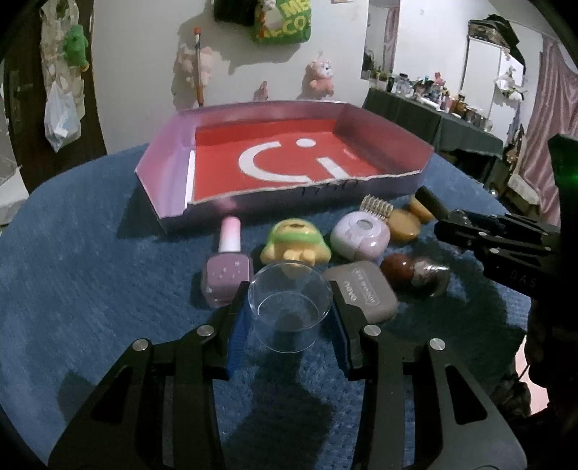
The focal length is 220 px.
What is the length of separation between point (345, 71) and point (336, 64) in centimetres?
8.4

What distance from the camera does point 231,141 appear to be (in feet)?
1.12

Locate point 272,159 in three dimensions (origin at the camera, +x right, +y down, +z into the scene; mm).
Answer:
(-21, -101, 303)

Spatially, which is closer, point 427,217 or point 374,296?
point 374,296

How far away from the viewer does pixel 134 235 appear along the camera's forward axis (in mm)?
182

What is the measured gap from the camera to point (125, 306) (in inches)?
5.06

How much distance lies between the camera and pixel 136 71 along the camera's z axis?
0.80 meters

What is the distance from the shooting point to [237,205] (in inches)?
7.05

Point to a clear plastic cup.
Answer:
(291, 306)

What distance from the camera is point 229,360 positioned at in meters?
0.07

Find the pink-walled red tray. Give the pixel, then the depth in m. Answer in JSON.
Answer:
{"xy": [275, 159], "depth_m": 0.304}

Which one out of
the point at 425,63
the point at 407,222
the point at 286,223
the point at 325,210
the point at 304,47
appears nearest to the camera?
the point at 286,223

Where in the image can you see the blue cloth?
(90,271)

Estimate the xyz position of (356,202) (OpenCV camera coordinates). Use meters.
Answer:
(0.076, -0.031, 0.236)

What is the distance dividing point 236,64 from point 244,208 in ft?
4.16

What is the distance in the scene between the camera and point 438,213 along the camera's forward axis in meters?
0.17

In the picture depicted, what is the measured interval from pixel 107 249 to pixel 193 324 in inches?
5.03

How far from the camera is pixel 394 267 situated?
14.9 cm

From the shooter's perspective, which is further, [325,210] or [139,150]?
[139,150]

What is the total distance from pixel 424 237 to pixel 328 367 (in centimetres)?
16.4
